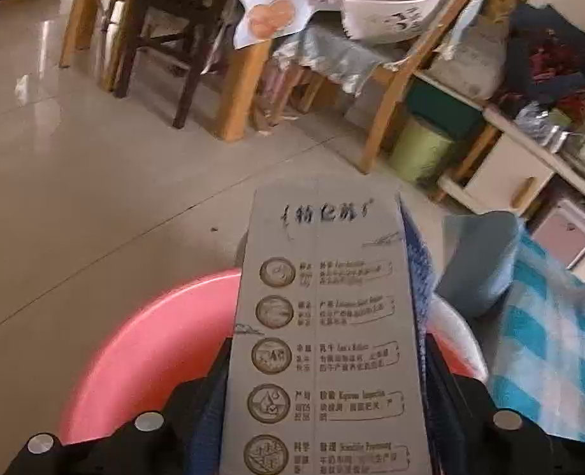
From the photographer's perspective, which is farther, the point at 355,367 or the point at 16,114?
the point at 16,114

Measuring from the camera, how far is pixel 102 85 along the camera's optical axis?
136.0 centimetres

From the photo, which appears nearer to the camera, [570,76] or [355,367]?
[355,367]

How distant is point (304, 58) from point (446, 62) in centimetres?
56.7

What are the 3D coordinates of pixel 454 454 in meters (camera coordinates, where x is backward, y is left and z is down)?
(-0.071, -0.035, 0.048)

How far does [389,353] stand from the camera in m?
0.10

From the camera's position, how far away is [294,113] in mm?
1665

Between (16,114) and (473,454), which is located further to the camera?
(16,114)

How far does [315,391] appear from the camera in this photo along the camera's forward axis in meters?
0.10

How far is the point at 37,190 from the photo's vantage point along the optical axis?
0.89 m

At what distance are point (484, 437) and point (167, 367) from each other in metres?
0.16

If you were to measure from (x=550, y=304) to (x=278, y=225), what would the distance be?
1.340 ft

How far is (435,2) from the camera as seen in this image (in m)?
1.00

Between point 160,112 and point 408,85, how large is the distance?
0.96 metres

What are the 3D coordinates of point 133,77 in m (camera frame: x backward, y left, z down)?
(-1.468, 0.687, -0.677)

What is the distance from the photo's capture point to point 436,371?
92mm

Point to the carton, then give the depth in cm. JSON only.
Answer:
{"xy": [329, 372], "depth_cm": 9.8}

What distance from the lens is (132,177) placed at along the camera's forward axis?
103.4cm
